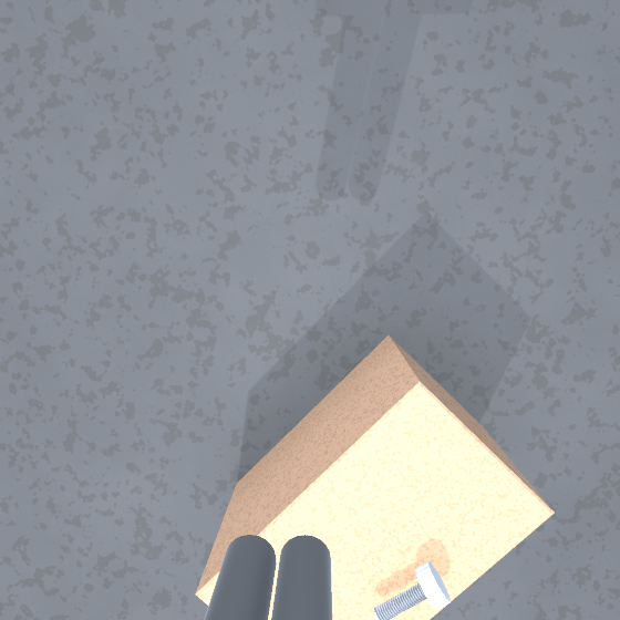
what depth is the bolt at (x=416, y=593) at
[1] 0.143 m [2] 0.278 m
1
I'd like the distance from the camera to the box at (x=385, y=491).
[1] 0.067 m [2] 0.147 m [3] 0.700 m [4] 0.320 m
2
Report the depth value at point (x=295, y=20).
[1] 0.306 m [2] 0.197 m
2
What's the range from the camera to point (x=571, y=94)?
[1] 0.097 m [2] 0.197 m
2
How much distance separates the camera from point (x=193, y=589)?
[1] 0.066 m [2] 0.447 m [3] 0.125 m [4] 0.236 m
4
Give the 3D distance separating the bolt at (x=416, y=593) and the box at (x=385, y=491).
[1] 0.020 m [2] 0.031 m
2
